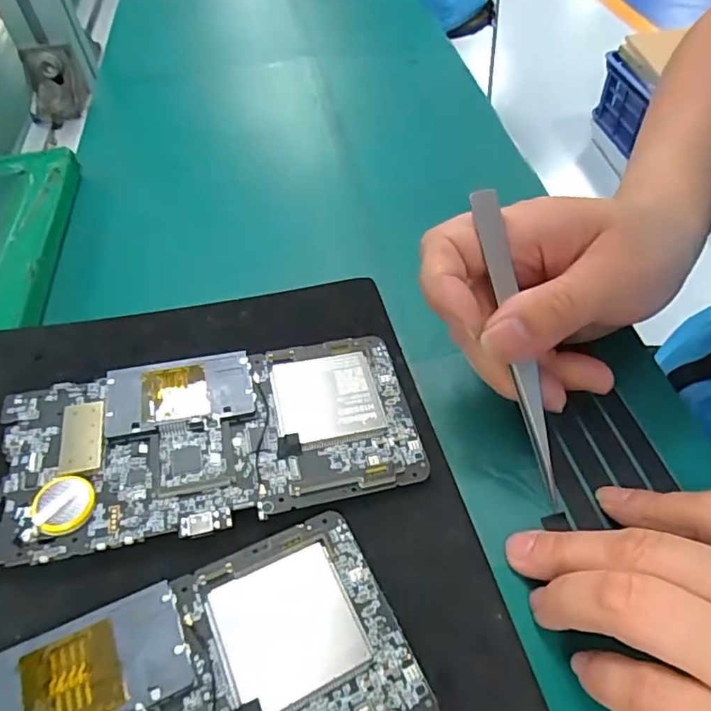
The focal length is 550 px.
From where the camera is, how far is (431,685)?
17.4cm

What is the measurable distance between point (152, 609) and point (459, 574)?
0.332ft

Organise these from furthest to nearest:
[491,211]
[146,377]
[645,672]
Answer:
[146,377], [491,211], [645,672]

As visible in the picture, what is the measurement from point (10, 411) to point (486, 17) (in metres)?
1.23

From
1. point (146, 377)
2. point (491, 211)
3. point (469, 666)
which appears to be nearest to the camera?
point (469, 666)

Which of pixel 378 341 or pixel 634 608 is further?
pixel 378 341

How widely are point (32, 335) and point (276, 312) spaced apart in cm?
10.9

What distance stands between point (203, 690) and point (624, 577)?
0.12 meters

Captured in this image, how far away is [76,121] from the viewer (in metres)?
0.40

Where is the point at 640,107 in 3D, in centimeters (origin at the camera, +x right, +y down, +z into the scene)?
(73.1, -63.5, 138.6)

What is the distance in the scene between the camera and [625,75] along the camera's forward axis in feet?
4.52

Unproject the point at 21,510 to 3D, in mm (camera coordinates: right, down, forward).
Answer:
(-115, 53, 195)

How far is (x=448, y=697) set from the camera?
0.565 ft

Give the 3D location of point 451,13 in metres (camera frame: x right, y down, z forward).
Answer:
(0.188, -0.667, 1.053)

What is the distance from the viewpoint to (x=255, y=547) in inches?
7.73

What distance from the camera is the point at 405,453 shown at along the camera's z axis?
0.22 meters

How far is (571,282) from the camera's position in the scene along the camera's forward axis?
0.20 metres

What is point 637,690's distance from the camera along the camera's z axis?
0.480 feet

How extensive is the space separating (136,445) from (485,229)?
0.16 m

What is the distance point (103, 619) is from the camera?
0.17 meters

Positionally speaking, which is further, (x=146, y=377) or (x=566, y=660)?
(x=146, y=377)

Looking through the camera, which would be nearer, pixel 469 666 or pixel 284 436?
pixel 469 666

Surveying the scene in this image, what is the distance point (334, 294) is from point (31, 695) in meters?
0.19
